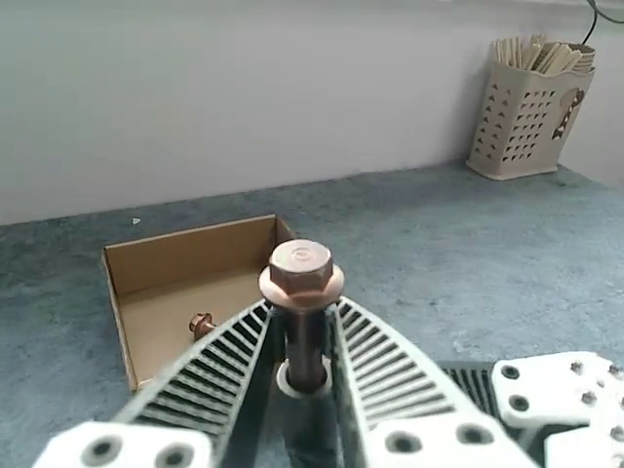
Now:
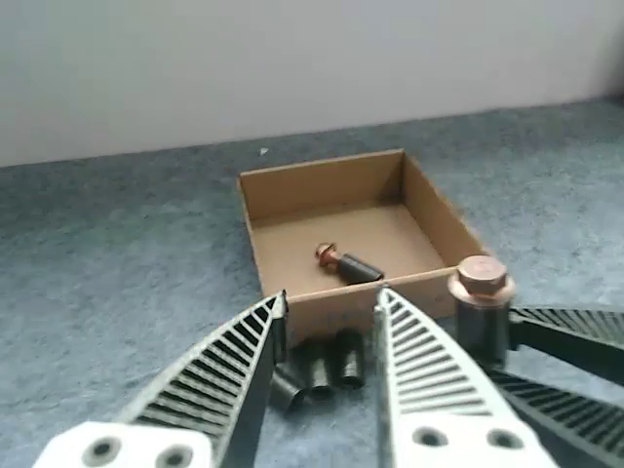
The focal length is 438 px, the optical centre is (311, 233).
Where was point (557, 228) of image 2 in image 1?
[416, 281]
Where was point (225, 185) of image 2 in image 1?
[90, 260]
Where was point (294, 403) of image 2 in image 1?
out of view
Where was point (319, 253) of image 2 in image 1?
[193, 324]
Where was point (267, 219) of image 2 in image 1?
[138, 294]
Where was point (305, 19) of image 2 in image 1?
[172, 94]
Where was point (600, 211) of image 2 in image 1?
[450, 262]
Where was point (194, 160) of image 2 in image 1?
[54, 234]
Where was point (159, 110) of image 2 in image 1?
[11, 183]
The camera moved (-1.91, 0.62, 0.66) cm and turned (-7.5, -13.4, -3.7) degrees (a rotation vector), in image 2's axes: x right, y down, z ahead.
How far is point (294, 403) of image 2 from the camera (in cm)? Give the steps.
In image 1: out of view, so can't triangulate
Depth ≈ 26.2 cm
